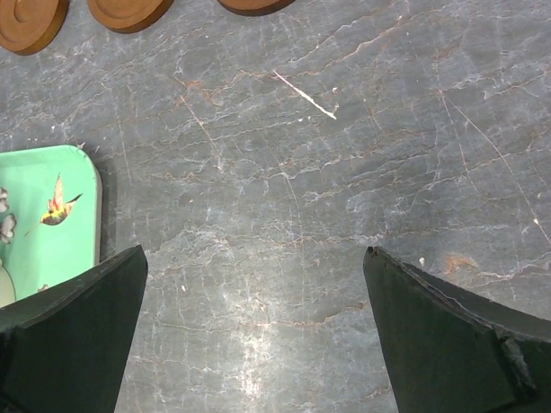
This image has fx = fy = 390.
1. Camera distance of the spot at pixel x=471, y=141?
26.9 cm
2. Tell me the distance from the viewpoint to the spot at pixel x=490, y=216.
26.0 cm
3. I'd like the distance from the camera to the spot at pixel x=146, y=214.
34.7 cm
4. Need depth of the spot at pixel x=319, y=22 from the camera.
31.2 cm
